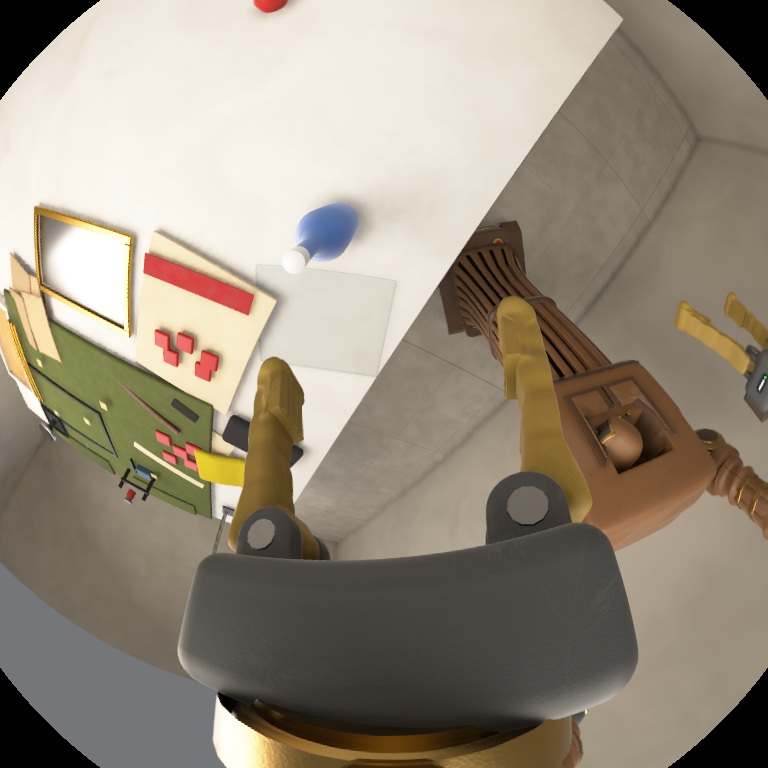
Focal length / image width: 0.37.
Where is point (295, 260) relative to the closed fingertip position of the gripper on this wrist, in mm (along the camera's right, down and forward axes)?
(-116, -141, 196)

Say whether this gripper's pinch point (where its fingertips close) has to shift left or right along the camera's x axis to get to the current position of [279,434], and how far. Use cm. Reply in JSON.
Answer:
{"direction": "left", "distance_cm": 4.4}

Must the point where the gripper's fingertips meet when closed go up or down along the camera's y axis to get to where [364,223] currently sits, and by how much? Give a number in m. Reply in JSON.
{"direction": "up", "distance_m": 0.367}

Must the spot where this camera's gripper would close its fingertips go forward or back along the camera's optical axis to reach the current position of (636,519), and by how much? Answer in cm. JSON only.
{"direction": "forward", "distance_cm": 14.6}

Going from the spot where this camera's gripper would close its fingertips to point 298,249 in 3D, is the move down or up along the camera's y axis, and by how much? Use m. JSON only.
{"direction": "up", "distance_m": 0.159}

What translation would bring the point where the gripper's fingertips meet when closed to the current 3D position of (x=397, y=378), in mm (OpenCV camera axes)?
(84, -19, 1723)

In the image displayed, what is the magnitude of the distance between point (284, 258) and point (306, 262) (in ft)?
0.10

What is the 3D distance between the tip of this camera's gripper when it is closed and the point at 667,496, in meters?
0.51

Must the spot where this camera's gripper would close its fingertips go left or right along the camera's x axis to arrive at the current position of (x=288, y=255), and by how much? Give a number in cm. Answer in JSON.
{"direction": "left", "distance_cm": 12.6}

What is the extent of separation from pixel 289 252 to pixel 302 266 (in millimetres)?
26

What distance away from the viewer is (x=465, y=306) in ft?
3.99

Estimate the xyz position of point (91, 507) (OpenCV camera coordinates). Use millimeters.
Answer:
(-3874, 1636, 2124)

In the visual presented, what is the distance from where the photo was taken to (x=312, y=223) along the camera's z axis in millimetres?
424

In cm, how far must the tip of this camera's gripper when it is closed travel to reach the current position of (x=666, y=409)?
61.1

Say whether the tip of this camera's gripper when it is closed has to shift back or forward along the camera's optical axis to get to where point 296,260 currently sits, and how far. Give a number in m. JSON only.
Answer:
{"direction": "forward", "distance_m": 0.196}

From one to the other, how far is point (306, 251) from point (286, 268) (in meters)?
0.04

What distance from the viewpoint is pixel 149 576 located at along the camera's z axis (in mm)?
2106

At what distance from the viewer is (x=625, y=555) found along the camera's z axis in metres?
0.77

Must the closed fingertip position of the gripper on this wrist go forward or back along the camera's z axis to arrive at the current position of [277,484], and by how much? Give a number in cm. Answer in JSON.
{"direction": "back", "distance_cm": 4.9}

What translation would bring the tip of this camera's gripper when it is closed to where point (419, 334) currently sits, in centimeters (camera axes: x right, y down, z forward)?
(20.3, -27.2, 151.4)
